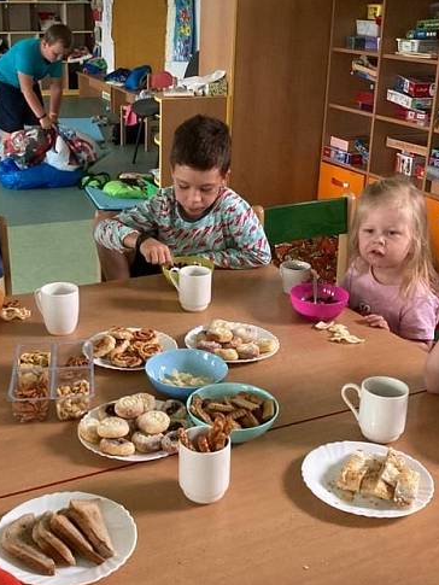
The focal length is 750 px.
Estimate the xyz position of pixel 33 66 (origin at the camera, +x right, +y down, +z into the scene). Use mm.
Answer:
(-1436, -1739, 5708)

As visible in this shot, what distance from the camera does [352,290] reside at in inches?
80.0

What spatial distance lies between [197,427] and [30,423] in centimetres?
33

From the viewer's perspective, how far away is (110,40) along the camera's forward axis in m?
9.00

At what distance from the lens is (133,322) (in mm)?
1725

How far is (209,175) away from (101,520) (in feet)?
4.08

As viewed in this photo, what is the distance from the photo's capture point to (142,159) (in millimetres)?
6494

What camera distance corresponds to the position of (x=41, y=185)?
5684 millimetres

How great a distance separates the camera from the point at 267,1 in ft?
14.1

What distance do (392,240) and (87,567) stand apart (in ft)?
4.06

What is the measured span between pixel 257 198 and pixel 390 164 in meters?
0.82

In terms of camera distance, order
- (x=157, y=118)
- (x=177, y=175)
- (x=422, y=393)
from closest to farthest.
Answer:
(x=422, y=393) → (x=177, y=175) → (x=157, y=118)

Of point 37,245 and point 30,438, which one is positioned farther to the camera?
point 37,245

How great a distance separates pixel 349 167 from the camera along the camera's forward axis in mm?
4570

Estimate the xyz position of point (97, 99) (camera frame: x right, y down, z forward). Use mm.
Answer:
(-1548, -2440, 9410)

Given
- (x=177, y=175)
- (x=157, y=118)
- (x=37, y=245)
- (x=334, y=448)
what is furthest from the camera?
(x=157, y=118)

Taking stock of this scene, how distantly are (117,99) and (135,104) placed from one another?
55.3 inches

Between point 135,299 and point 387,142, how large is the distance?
278 cm

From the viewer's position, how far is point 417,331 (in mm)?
1926

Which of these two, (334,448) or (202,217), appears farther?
(202,217)

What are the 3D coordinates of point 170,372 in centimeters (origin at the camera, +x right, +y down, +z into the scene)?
(-10, 16, 147)

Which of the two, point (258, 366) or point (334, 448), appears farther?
point (258, 366)

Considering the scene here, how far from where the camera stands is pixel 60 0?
947cm
